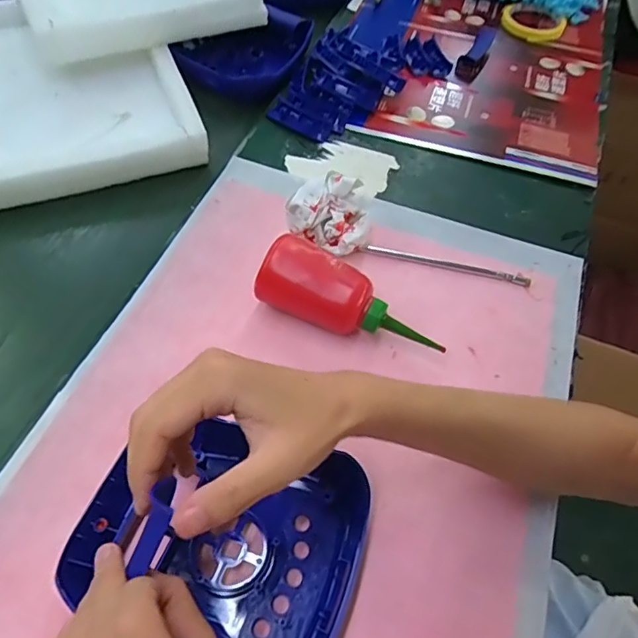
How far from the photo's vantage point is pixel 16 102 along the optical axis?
631mm

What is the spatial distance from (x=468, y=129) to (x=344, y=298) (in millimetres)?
343

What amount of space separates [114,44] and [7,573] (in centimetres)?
60.8

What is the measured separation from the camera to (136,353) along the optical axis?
0.461 meters

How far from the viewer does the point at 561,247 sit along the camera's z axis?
22.14 inches

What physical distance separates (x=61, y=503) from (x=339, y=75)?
0.581m

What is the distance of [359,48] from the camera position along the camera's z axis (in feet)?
2.334

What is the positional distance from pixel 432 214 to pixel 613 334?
0.887 m

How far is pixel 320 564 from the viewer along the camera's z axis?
0.370 m

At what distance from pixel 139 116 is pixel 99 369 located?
0.346 meters

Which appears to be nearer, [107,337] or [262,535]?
[262,535]

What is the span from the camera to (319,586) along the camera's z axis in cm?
36.2

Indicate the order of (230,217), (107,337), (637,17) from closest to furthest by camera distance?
(107,337) → (230,217) → (637,17)

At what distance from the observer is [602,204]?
1.203m

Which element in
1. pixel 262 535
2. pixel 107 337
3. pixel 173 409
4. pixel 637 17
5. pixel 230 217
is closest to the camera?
pixel 173 409

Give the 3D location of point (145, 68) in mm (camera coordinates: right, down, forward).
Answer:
(-221, -320, 676)

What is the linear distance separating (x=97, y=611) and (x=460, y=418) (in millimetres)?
220

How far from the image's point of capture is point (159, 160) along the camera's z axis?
590 mm

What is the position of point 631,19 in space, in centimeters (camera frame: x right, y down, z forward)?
(67.8, -65.1, 114.9)

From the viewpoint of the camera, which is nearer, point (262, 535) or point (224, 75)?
point (262, 535)

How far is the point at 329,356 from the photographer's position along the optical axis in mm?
483

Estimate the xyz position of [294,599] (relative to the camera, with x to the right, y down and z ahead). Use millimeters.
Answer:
(-17, 189, 357)

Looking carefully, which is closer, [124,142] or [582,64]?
[124,142]
